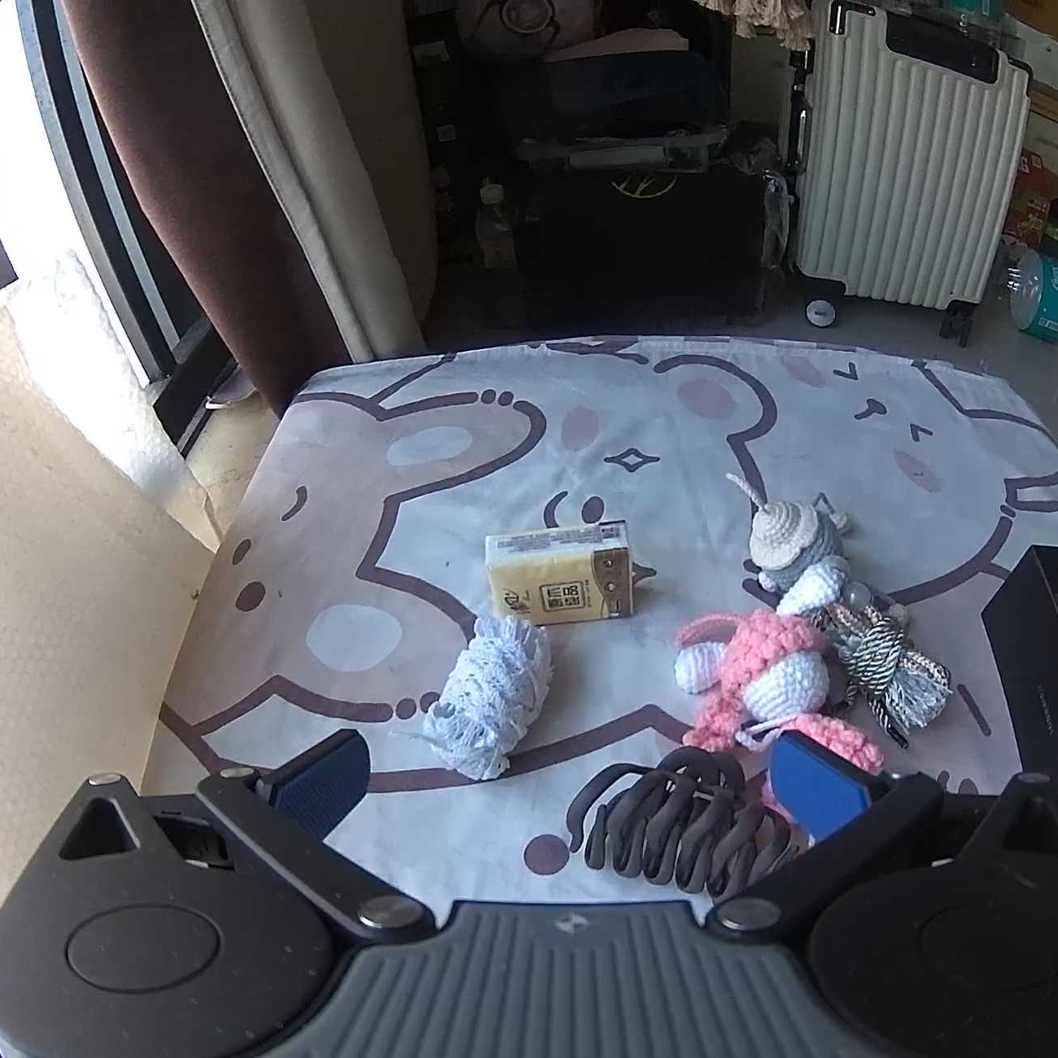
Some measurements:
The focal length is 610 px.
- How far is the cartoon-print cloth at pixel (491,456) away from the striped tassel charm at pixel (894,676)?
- Around 30.3 centimeters.
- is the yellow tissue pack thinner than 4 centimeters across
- No
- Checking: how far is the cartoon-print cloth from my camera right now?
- It's 42.9 centimeters away.
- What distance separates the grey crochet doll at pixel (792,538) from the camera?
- About 31.1 centimeters from the camera.
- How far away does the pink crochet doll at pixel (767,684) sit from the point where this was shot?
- 26.6 centimeters.
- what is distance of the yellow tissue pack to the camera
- Depth: 30.8 centimeters.
